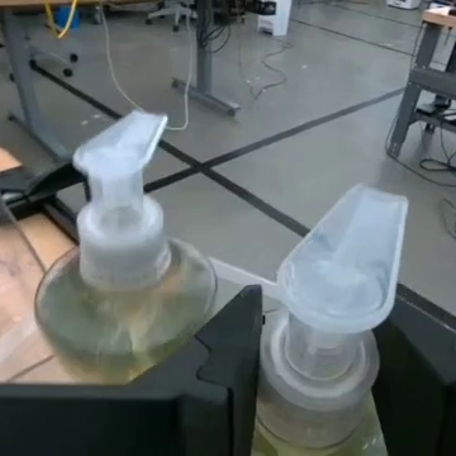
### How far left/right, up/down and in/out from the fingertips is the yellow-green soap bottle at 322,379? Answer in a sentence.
You'd move 1 mm to the right, 1 mm down and 31 mm back.

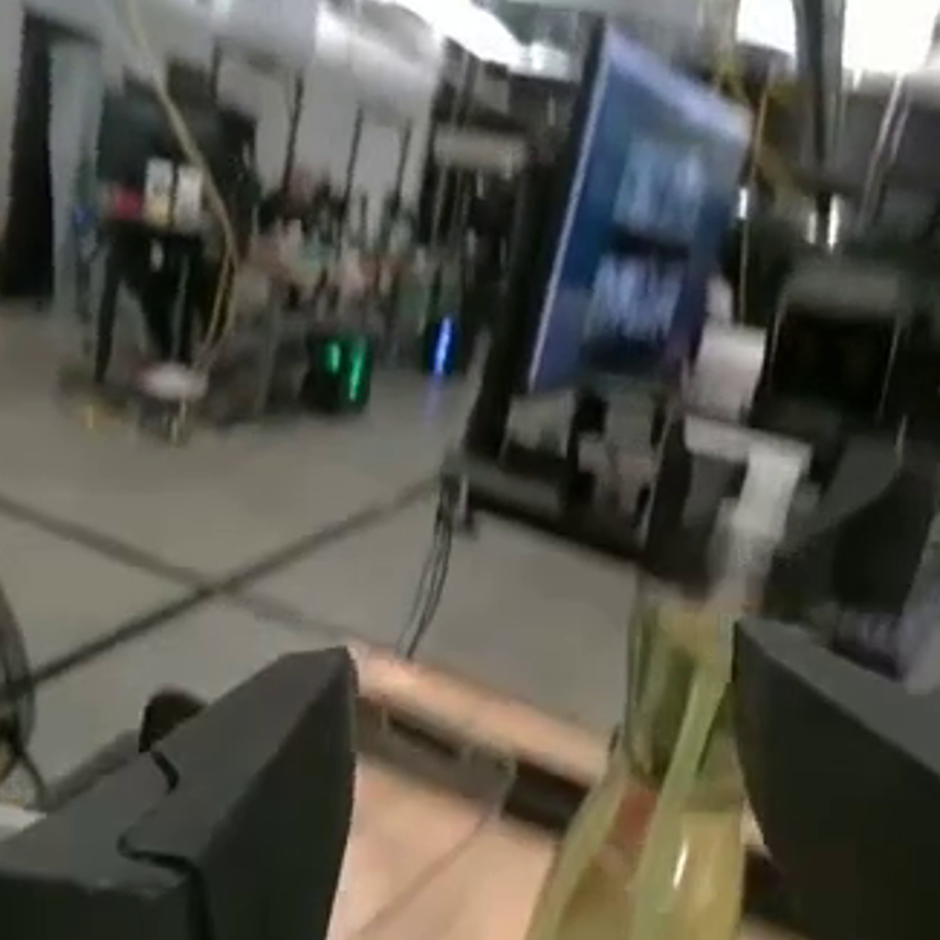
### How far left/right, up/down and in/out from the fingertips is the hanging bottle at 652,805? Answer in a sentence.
You'd move 53 mm to the right, 134 mm down and 143 mm forward.

